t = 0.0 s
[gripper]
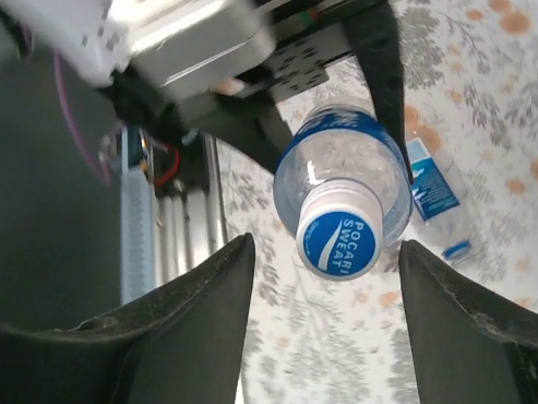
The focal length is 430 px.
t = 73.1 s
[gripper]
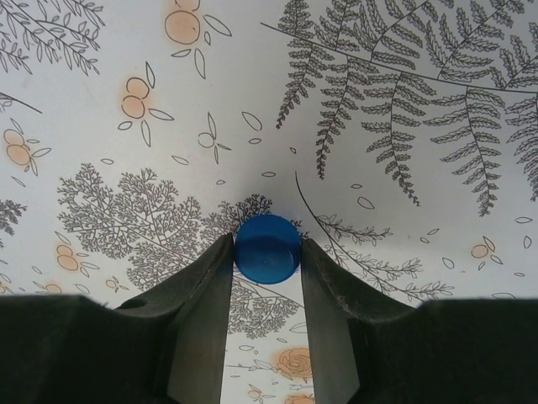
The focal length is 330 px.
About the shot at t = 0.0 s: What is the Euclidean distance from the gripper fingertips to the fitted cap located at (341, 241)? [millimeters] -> 7
